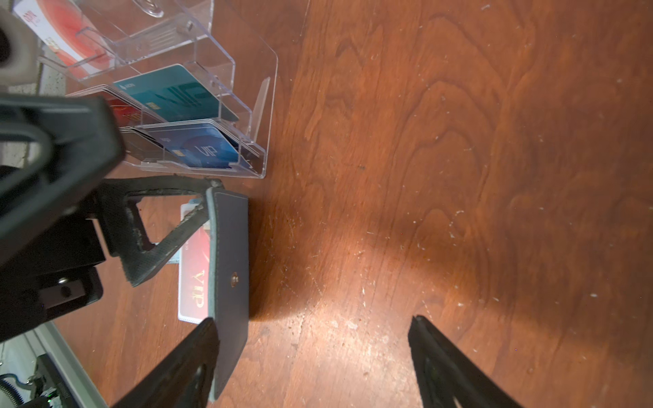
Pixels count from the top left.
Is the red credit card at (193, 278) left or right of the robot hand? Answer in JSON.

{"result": "left"}

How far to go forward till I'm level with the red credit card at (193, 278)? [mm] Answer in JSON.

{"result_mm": 87}

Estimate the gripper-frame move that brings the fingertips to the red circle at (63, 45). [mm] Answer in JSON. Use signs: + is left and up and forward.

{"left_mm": 215, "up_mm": 110, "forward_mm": 175}

